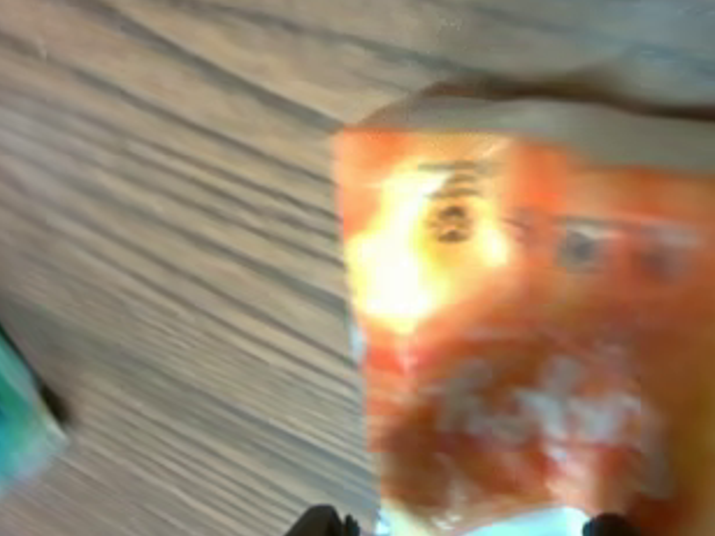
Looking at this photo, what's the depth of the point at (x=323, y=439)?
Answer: ~14.7 cm
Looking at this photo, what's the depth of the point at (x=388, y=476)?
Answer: ~10.2 cm
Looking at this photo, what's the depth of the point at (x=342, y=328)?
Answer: ~13.3 cm
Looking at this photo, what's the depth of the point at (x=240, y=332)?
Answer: ~14.7 cm
